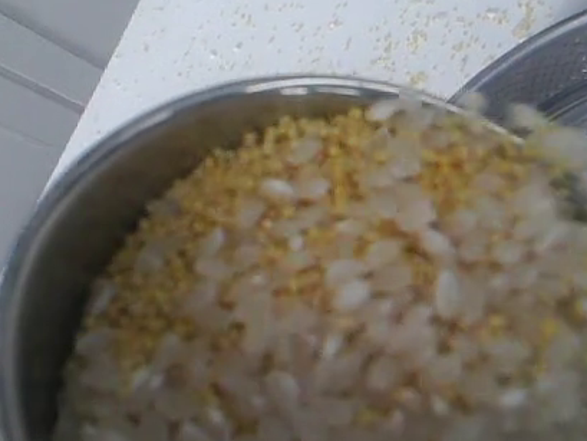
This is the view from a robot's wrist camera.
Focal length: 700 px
<question>Depth check: which is nearer the camera, the point at <7, 234> or the point at <369, 10>?</question>
<answer>the point at <369, 10></answer>
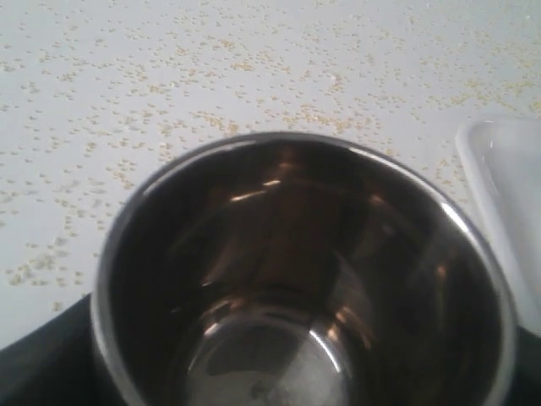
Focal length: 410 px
<question>Depth check: which is nearer the camera, the point at <79, 55> or the point at <303, 370>?</question>
<answer>the point at <303, 370></answer>
